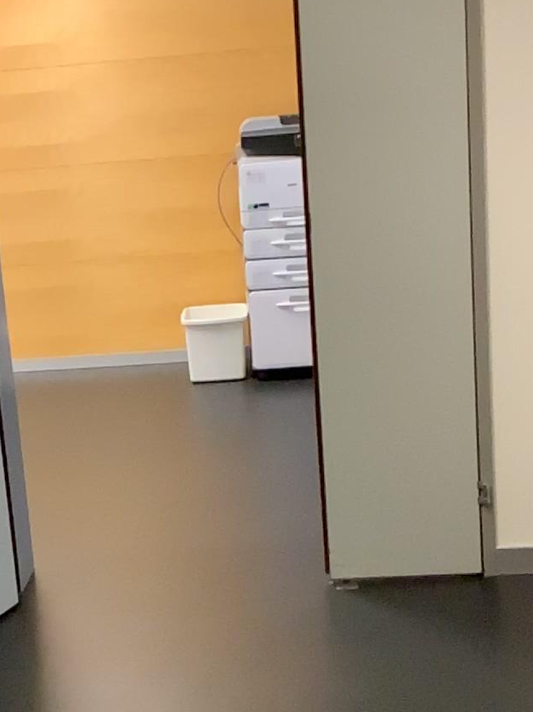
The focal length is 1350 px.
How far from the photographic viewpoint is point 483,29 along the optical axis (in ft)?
11.8

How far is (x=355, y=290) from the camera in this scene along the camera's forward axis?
372cm

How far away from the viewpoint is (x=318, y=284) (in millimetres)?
3763

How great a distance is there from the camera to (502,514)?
3.89 m

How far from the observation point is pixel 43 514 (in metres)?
4.65

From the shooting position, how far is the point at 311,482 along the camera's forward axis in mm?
4705

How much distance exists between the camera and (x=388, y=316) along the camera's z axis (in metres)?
3.73
